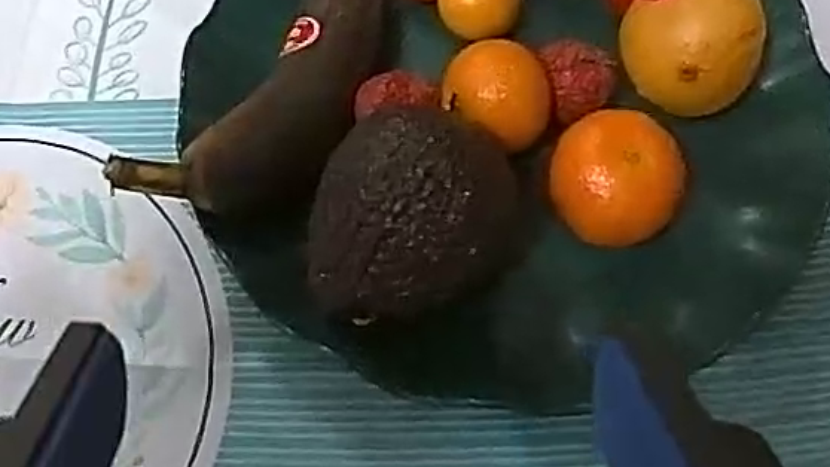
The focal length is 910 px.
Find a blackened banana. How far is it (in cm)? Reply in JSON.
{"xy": [305, 67], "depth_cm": 30.9}
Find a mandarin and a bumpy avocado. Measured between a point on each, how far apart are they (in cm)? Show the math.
Mandarin: pixel (618, 179), depth ~ 27.7 cm
Bumpy avocado: pixel (409, 216), depth ~ 26.1 cm
Difference across the image ~ 6.7 cm
Depth difference = 27.7 - 26.1 = 1.6 cm
Straight-line distance = sqrt(difference across the image**2 + depth difference**2) = sqrt(6.7**2 + 1.6**2) = 6.9 cm
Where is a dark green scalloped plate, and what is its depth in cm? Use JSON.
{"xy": [781, 208], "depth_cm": 28.0}
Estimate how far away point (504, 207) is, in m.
0.27
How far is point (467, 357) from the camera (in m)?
0.27
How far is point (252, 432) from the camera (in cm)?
27.6
